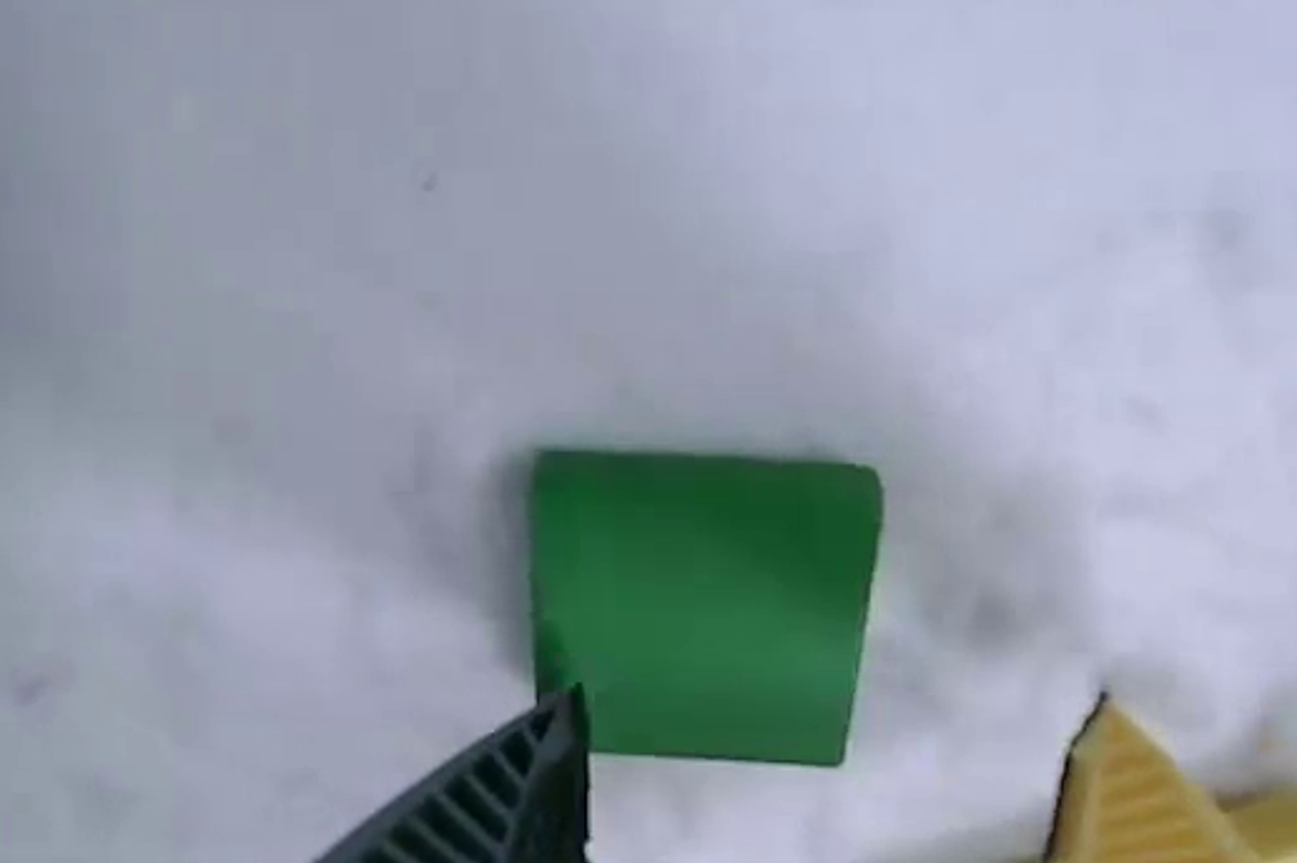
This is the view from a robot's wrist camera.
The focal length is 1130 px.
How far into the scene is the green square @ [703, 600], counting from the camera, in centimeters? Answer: It's about 11.9 centimeters away.
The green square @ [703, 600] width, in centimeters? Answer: It's about 3.6 centimeters across.
